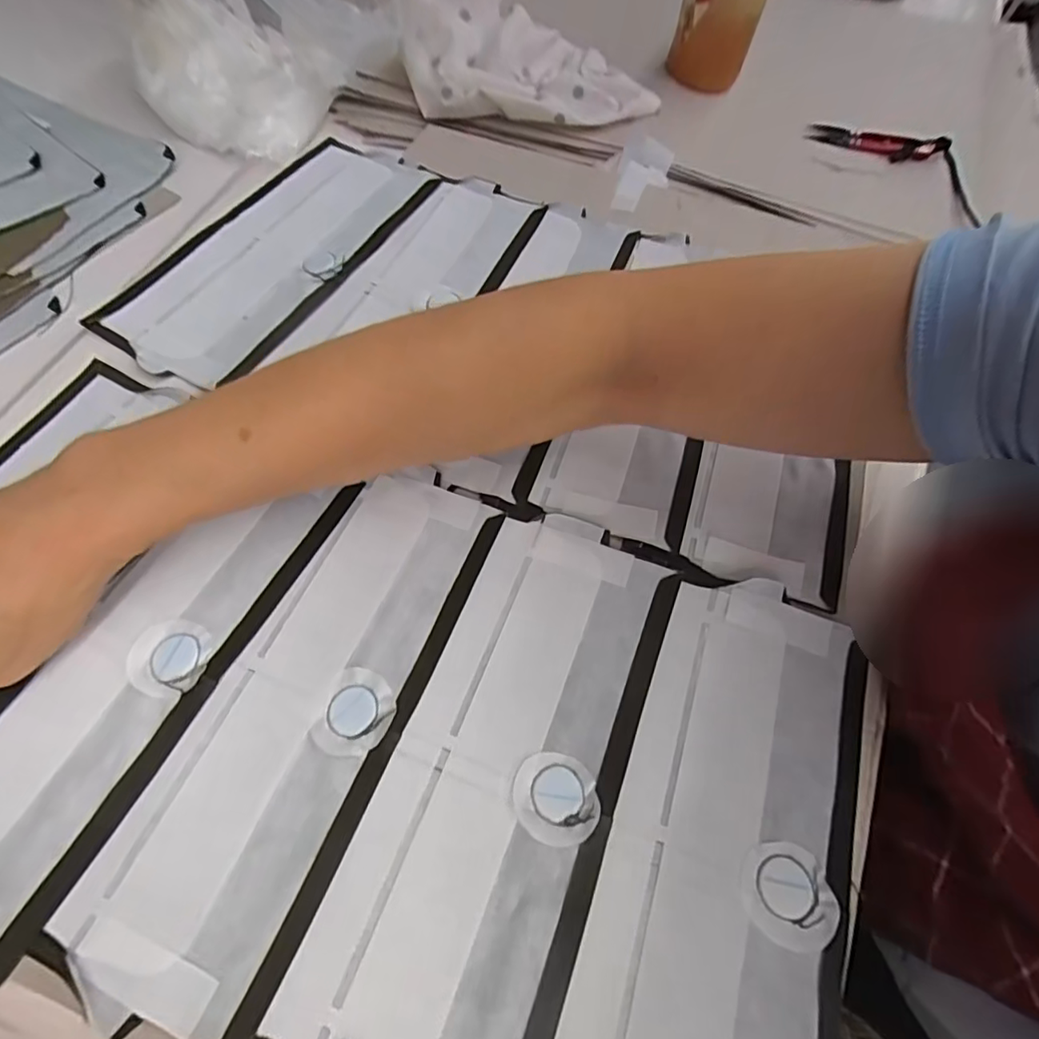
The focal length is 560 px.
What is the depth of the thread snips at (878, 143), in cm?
48.9
